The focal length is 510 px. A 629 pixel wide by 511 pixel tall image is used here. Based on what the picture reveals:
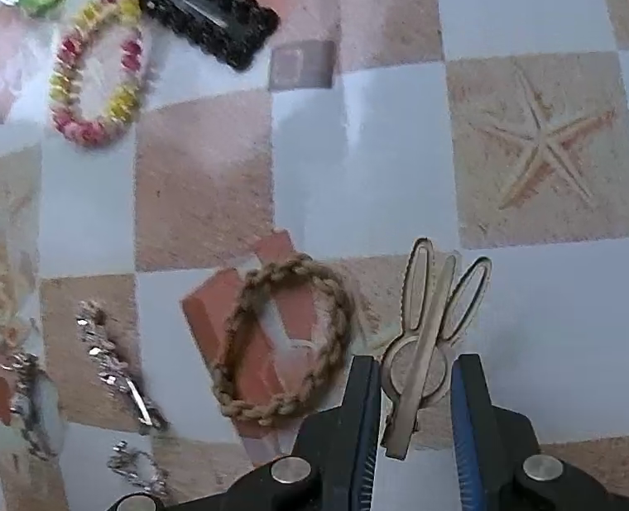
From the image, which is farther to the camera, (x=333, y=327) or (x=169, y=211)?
(x=169, y=211)

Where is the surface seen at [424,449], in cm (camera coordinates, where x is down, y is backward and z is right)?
(6.6, -16.1, 3.5)

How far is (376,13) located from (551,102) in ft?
0.240

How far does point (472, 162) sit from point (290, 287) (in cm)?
7.6

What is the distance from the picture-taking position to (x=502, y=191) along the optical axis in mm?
157

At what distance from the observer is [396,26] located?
0.172 meters

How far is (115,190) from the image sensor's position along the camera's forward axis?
209mm

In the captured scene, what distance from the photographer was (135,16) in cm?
19.7

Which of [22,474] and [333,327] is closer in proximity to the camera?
[333,327]

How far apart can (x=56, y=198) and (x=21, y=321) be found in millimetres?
65

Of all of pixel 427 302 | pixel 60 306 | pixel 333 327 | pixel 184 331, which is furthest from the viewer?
pixel 60 306

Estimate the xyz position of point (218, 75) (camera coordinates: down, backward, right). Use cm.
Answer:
(-7.2, -19.5, -4.1)

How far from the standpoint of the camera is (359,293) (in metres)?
0.171

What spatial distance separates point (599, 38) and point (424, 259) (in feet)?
0.346

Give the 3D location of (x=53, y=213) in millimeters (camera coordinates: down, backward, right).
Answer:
(-19, -222, -127)

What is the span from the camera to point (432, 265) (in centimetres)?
13.0

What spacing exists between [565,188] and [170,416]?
17.2 cm

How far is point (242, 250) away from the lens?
0.187 metres

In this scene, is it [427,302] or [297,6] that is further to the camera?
[297,6]

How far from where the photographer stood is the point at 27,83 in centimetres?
23.7

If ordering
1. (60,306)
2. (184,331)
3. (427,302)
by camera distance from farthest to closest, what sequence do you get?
(60,306), (184,331), (427,302)

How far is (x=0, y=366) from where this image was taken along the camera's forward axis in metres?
0.233

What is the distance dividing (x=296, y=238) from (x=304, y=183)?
19 mm
